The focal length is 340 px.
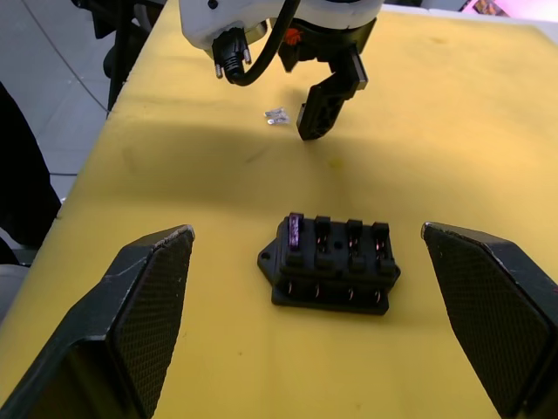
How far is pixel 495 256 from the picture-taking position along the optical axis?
7.2cm

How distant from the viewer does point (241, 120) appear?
285 millimetres

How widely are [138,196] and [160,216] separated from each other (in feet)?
0.08

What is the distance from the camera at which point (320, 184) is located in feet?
0.81

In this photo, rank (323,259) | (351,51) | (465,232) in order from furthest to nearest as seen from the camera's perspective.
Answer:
1. (351,51)
2. (323,259)
3. (465,232)

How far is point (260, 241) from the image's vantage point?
0.21 metres

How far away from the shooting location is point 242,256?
0.20 meters

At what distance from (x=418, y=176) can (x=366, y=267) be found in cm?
12.3

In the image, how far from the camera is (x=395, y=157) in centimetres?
27.6

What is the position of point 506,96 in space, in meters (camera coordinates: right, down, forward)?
(0.241, -0.114, 0.365)

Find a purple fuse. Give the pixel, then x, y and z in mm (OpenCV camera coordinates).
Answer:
(295, 231), at (7, 14, 173)

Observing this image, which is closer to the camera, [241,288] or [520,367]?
[520,367]

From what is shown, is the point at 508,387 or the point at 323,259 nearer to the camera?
the point at 508,387

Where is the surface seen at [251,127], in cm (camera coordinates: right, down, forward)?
(-2.4, -6.2, 28.0)

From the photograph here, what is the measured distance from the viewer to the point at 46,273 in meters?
0.18

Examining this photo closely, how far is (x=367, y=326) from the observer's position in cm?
18.1
